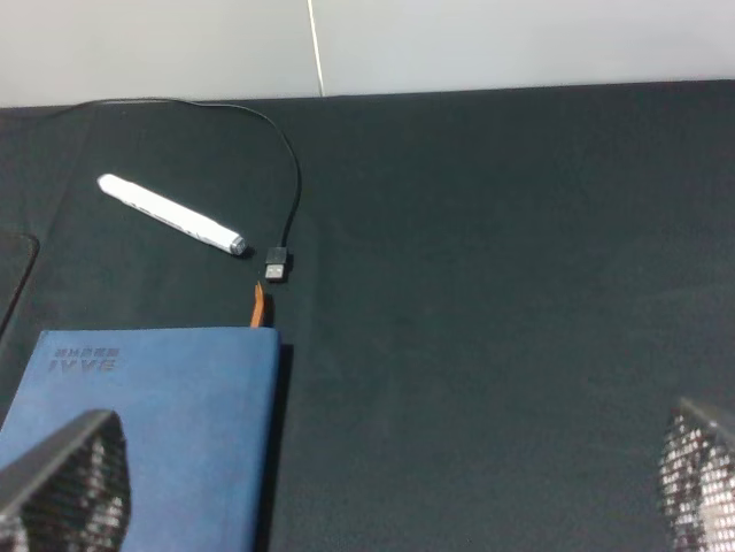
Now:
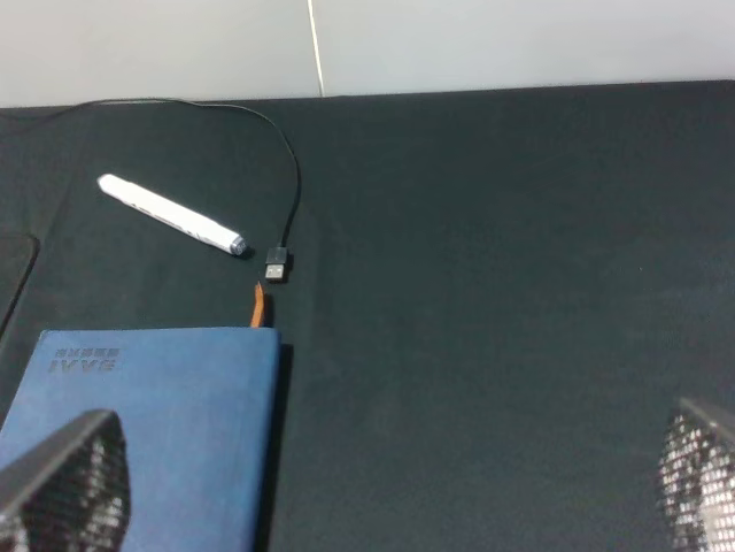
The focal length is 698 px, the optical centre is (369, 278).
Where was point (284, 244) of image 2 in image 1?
[283, 244]
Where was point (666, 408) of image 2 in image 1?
[667, 408]
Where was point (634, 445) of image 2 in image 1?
[635, 445]
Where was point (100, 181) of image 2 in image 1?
[100, 180]
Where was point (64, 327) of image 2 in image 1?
[64, 327]
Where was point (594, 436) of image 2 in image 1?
[595, 436]
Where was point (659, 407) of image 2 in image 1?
[660, 407]
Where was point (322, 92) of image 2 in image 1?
[321, 92]
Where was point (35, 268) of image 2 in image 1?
[34, 268]
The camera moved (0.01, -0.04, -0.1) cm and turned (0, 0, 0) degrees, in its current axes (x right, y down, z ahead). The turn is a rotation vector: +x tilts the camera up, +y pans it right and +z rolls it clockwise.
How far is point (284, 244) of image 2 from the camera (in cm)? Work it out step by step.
Same point in image 1: (283, 244)
Lens distortion: small
Corrected for the turn = (283, 244) rotated by (0, 0, 0) degrees = (283, 244)
Disparity in x = 283 − 284 = -1 px, too small to triangulate
Depth ≈ 53.1 cm
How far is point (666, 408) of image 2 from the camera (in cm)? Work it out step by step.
Same point in image 1: (667, 408)
Lens distortion: small
Corrected for the turn = (667, 408) rotated by (0, 0, 0) degrees = (667, 408)
Disparity in x = 667 − 666 = 1 px, too small to triangulate
Depth ≈ 41.7 cm
